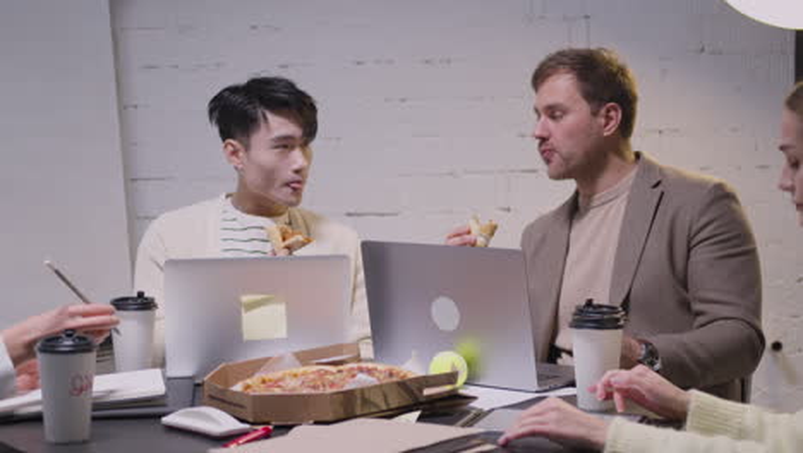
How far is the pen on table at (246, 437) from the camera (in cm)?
140.6
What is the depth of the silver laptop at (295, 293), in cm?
190.5
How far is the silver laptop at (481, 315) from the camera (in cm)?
174.9
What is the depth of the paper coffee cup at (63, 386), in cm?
142.5
